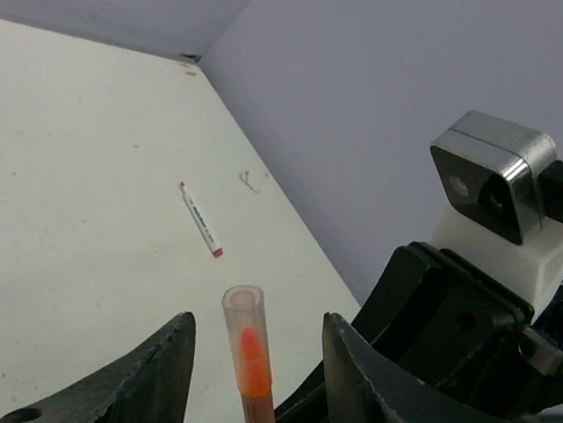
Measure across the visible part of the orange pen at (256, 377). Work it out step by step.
Physical size ≈ 1.1 cm
Endpoints: (237, 380), (271, 375)
Size in the image = √((271 - 237)² + (380 - 375)²) = 34 px
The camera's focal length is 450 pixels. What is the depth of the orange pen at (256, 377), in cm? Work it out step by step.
Distance from the camera = focal length · physical size / size in the image = 450 · 1.1 / 34 = 14.6 cm
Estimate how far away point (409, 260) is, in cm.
19.4
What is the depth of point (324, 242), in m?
0.86
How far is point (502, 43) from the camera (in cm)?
67.1
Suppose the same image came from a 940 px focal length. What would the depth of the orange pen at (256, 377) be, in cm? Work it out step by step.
Distance from the camera = focal length · physical size / size in the image = 940 · 1.1 / 34 = 30.4 cm
